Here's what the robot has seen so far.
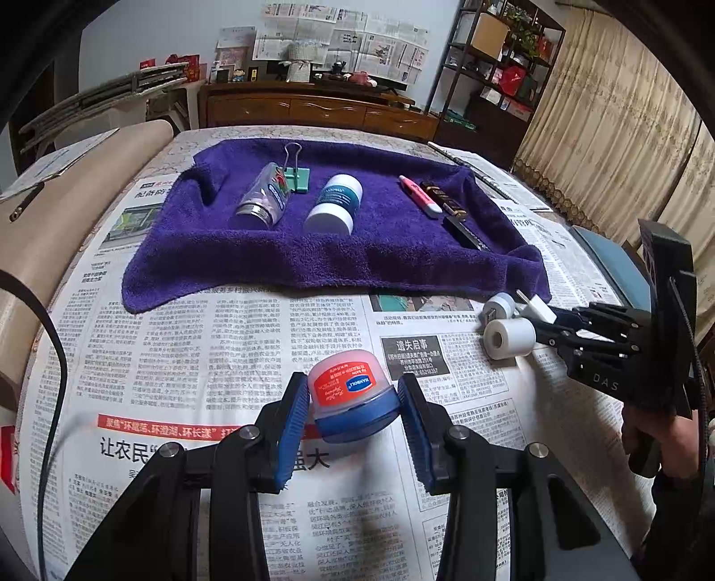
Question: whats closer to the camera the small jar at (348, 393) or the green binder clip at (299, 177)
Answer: From the camera's viewpoint, the closer of the small jar at (348, 393) and the green binder clip at (299, 177) is the small jar.

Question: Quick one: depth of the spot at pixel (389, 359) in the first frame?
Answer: Measured from the camera, the spot at pixel (389, 359) in the first frame is 165 millimeters away.

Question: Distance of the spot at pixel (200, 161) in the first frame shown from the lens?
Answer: The depth of the spot at pixel (200, 161) in the first frame shown is 234 millimeters.

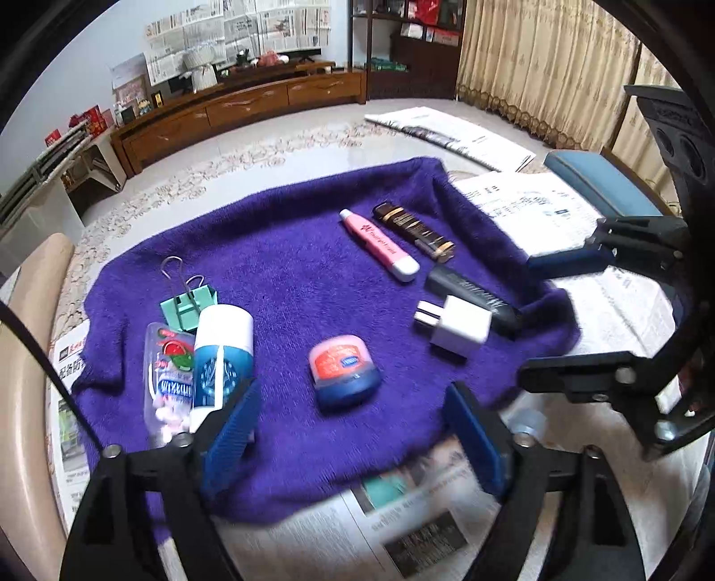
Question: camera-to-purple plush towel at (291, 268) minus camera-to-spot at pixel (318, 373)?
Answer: The camera's distance to the purple plush towel at (291, 268) is greater than its distance to the spot at pixel (318, 373) by 59 millimeters.

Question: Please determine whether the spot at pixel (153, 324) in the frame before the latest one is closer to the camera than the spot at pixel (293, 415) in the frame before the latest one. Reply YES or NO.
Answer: NO

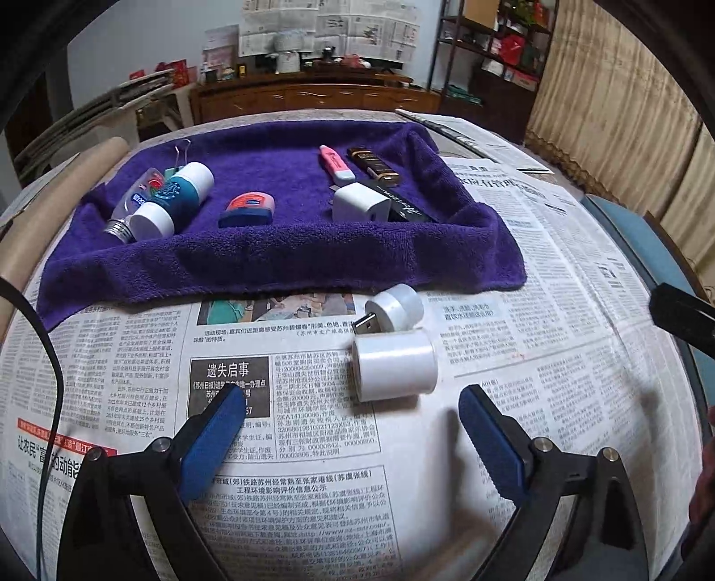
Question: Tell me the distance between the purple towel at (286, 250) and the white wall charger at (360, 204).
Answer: Between the purple towel at (286, 250) and the white wall charger at (360, 204), the distance is 57 millimeters.

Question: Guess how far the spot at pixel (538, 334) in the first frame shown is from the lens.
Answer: By my estimate, the spot at pixel (538, 334) in the first frame shown is 175 millimeters from the camera.

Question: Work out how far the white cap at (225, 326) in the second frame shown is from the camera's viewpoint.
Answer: The photo places the white cap at (225, 326) in the second frame shown at a depth of 138 millimeters.

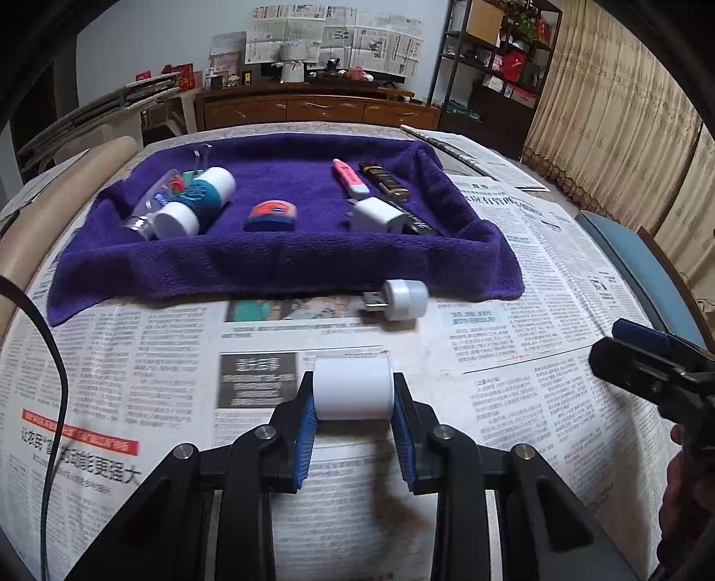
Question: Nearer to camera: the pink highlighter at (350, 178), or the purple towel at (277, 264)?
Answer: In the depth comparison of the pink highlighter at (350, 178) and the purple towel at (277, 264), the closer one is the purple towel.

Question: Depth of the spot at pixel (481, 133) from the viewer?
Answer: The spot at pixel (481, 133) appears at a camera distance of 1880 millimeters.

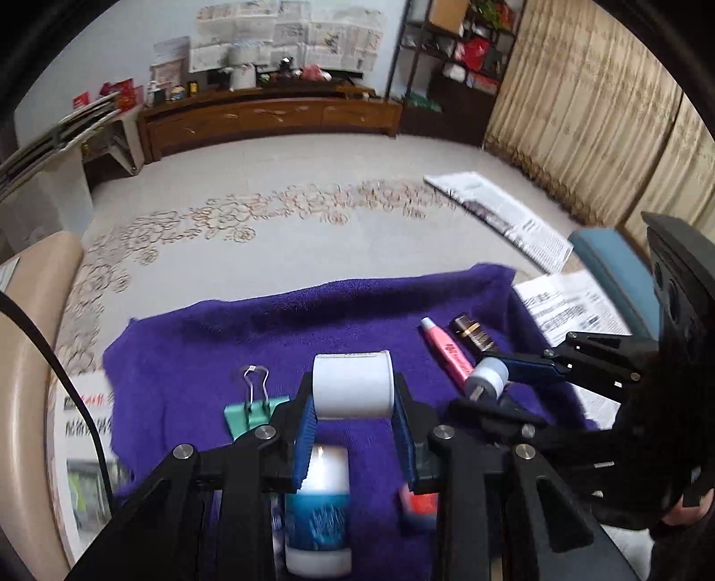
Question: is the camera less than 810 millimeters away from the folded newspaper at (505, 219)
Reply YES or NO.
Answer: YES

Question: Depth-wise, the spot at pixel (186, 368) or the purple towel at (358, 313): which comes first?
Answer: The spot at pixel (186, 368) and the purple towel at (358, 313) differ in depth, and the closer of them is the spot at pixel (186, 368).

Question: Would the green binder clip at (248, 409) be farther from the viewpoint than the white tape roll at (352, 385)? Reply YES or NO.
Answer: YES

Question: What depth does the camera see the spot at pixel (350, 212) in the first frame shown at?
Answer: Along the camera's viewing axis, the spot at pixel (350, 212) in the first frame shown is 198 millimeters out.

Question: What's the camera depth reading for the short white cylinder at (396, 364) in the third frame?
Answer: The short white cylinder at (396, 364) in the third frame appears at a camera distance of 102 millimeters.

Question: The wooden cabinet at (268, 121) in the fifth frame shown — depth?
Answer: From the lens, the wooden cabinet at (268, 121) in the fifth frame shown is about 1400 millimeters away.

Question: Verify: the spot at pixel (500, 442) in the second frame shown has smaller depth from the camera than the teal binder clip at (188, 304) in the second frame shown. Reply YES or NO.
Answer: YES

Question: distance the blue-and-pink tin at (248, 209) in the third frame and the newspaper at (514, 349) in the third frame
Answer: The distance from the blue-and-pink tin at (248, 209) in the third frame to the newspaper at (514, 349) in the third frame is 182 millimeters.

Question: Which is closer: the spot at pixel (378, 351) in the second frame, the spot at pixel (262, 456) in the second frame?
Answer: Between the spot at pixel (378, 351) in the second frame and the spot at pixel (262, 456) in the second frame, the one closer to the camera is the spot at pixel (262, 456) in the second frame.

